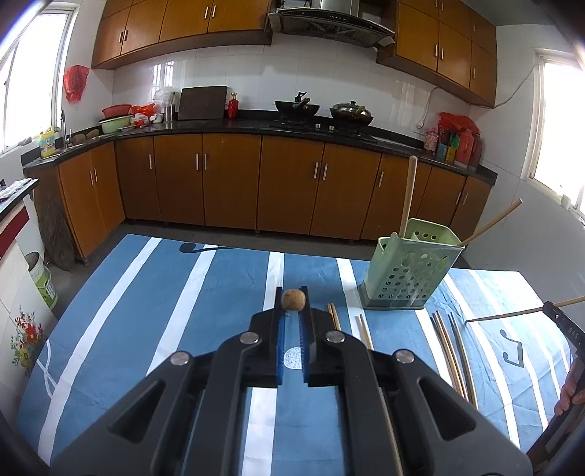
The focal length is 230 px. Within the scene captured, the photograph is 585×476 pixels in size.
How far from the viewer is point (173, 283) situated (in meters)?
0.334

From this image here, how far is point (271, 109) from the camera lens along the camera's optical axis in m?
1.642

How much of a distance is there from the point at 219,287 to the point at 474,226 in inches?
85.73

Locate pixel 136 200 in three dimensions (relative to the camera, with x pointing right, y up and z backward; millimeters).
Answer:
(-1227, 299, -1440)

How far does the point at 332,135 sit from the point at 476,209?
56.27 inches

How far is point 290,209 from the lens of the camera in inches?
59.62

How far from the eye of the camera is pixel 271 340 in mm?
75

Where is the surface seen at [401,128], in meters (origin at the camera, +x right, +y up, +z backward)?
(0.983, 0.989, -1.692)

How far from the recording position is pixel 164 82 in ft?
4.698

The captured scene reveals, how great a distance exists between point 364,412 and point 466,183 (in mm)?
1953

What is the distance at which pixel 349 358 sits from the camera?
0.063m

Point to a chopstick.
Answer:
(293,299)

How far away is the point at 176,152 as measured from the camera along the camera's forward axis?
126.6cm

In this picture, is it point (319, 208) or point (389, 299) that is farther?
point (319, 208)

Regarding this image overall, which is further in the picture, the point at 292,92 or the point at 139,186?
the point at 292,92

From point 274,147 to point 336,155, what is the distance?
15.08 inches

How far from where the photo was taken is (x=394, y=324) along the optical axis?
0.320 metres

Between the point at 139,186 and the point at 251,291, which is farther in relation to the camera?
the point at 139,186
